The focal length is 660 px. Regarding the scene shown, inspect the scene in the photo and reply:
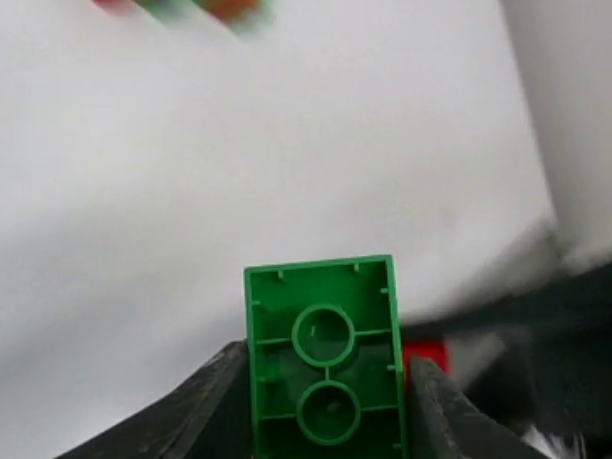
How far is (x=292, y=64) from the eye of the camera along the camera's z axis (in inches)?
19.60

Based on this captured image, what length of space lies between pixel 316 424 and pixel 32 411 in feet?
0.766

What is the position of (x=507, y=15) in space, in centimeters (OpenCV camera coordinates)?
(23.5, -24.8, 77.3)

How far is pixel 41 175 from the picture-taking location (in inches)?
13.82

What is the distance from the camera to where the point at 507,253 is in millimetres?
692

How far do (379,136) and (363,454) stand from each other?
43.9 centimetres

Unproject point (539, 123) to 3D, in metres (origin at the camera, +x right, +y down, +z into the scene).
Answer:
(0.291, -0.132, 0.813)

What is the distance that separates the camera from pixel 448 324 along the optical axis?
0.666ft

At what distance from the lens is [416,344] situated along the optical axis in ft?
0.694

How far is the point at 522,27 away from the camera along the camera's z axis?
792 mm

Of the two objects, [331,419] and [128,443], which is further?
[331,419]

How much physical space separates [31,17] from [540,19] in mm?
602

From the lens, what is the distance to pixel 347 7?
556 mm

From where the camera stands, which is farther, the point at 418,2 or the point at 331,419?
the point at 418,2

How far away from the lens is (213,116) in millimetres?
437

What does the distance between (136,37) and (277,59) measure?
11.3 cm

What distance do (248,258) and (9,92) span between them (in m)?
0.168

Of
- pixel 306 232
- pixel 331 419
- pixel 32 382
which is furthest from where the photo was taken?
pixel 306 232

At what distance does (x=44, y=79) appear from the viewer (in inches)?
14.26

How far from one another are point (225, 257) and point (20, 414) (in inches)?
6.04

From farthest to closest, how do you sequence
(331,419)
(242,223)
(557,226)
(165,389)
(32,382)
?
1. (557,226)
2. (242,223)
3. (165,389)
4. (32,382)
5. (331,419)

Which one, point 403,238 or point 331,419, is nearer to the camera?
point 331,419

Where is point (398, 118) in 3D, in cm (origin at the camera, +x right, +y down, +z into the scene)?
(8.2, -9.7, 58.4)
